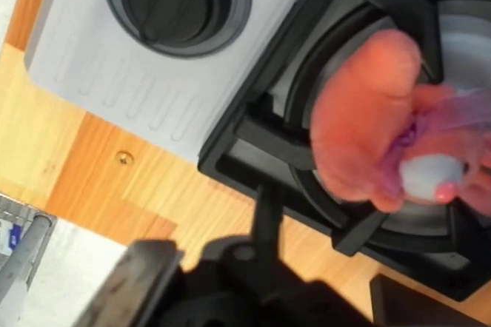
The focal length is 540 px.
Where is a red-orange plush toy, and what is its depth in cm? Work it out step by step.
Position in the image: (408, 145)
Endpoints: (376, 206), (456, 89)
Apparent size = sqrt((456 - 376)**2 + (206 - 89)**2) = 142 px
True size ~ 4.4 cm
Depth = focal length * true size / apparent size = 540 * 4.4 / 142 = 16.7 cm
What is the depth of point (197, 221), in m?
0.254
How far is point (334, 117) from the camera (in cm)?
16.4
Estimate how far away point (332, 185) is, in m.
0.164
